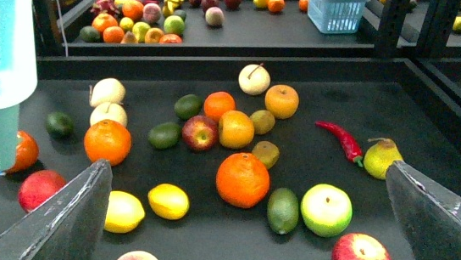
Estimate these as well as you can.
how far away is the deeper golden lemon seen at (169, 200) from the camera in this shot -> About 0.584 m
the deeper golden lemon seen at (169, 200) how wide -> About 0.073 m
Nearer to camera: the black shelf deck, or the red chili? -> The black shelf deck
What's the as-the-crow-flies distance from the pale-yellow lemon seen at (124, 211) to the green-white apple seen at (326, 210)? -> About 0.330 m
